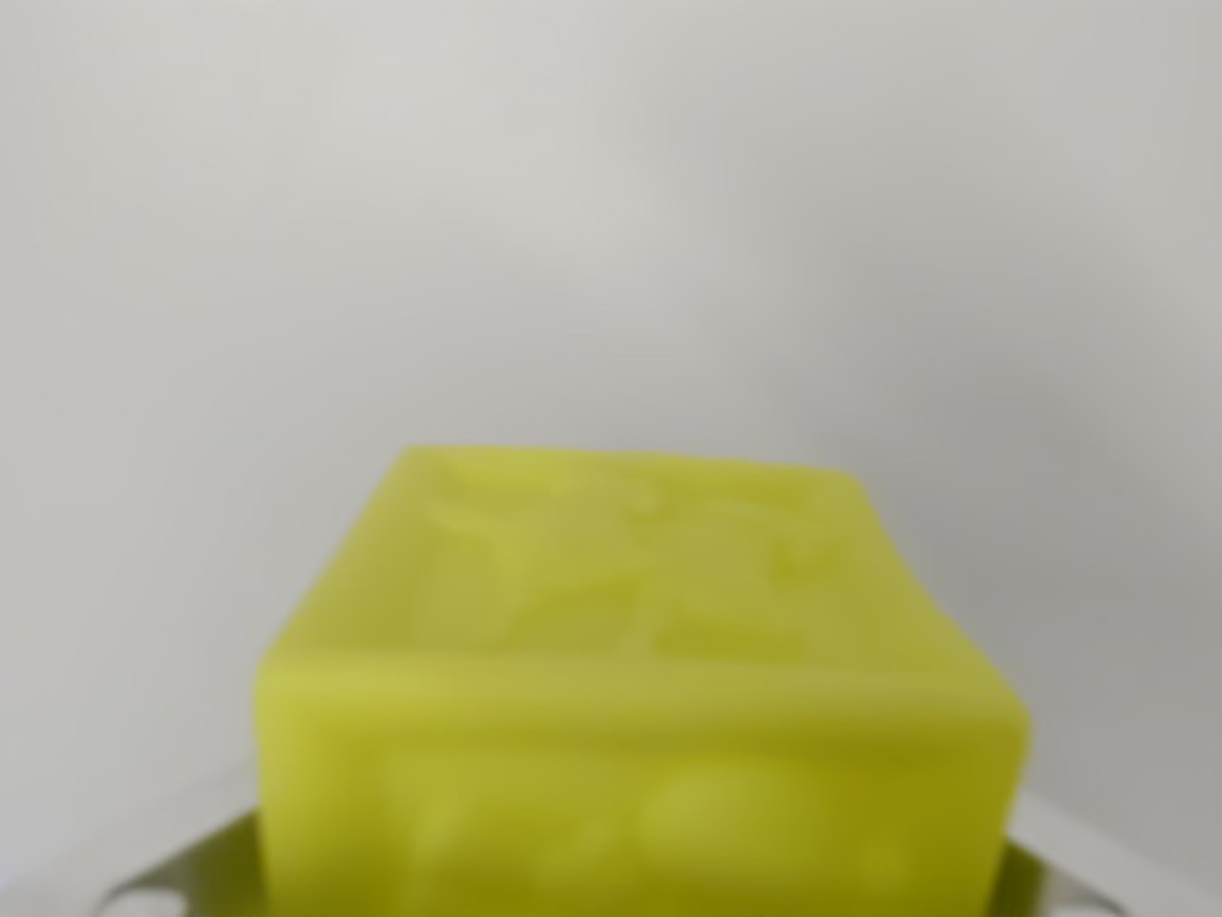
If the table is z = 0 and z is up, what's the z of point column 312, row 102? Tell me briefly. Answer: It's 0 in up.
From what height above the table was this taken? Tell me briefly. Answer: It's 14 in up.
